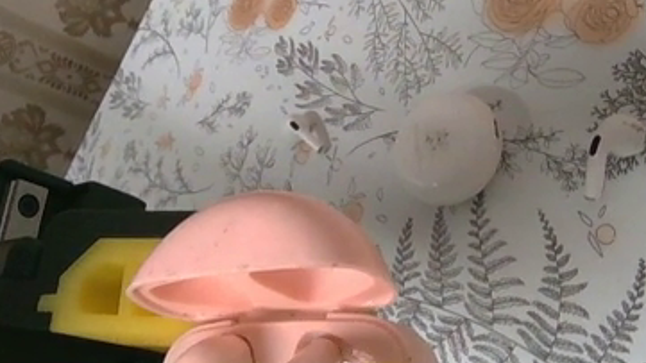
If a tool sweeps the white earbud at 621,136 leftward in the camera image, does the white earbud at 621,136 get closer to the case lid? -> yes
Moving the case lid only sideways to close the gap with the white earbud at 621,136, does it go right or left? -> right
